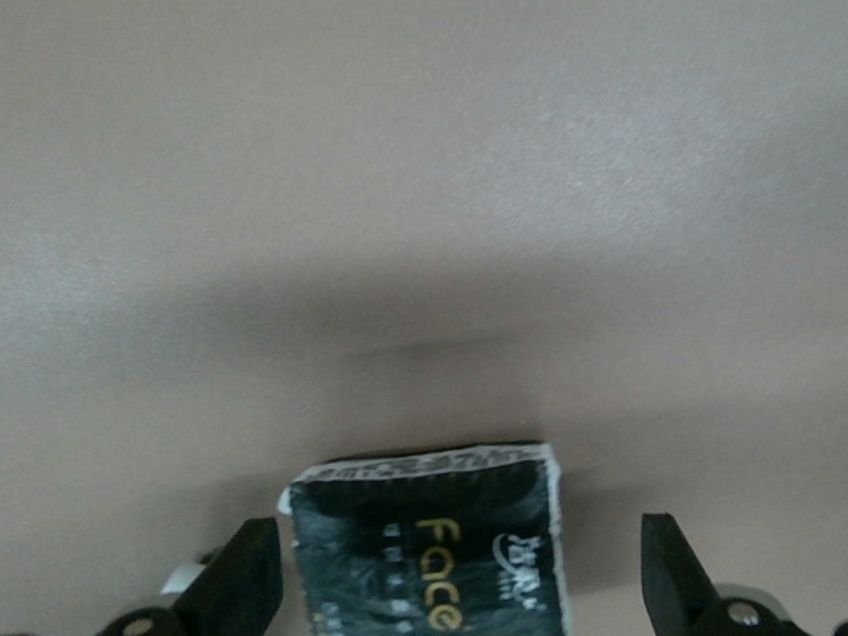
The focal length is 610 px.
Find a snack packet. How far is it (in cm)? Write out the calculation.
Position in the image: (429, 567)
Endpoints: (297, 563), (559, 539)
Apparent span = √((559 − 297)² + (563 − 539)²) = 263 px
Physical span ≈ 7.0 cm
Distance = focal length × physical span ÷ apparent span = 610 × 7.0 ÷ 263 = 16.2 cm
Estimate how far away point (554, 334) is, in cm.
18.5
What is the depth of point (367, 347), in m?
0.186
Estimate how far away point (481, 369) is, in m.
0.187
